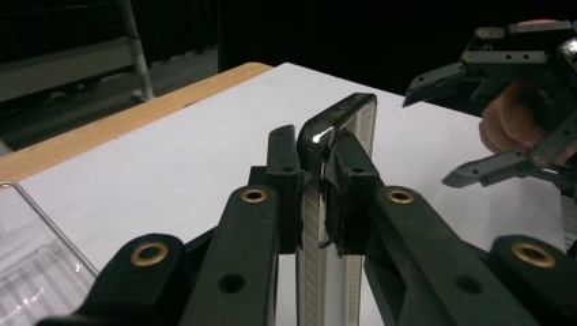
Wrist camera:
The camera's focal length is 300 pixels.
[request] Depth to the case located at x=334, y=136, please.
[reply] approximately 0.102 meters
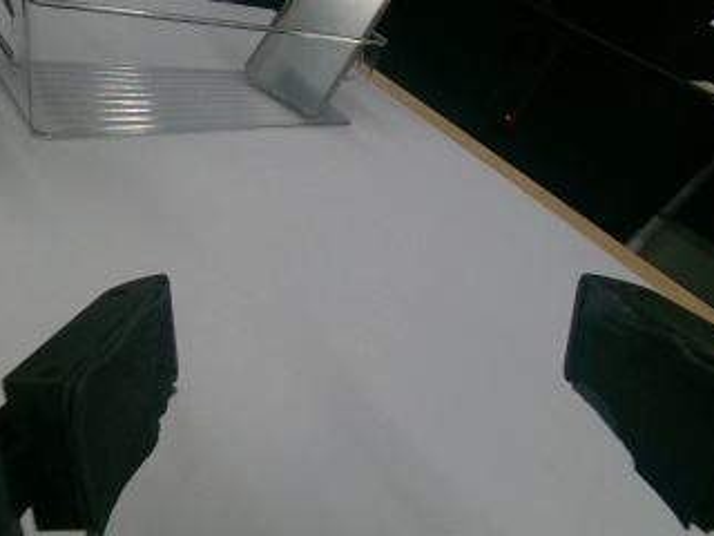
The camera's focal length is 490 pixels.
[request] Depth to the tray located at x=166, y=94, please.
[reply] approximately 0.343 meters
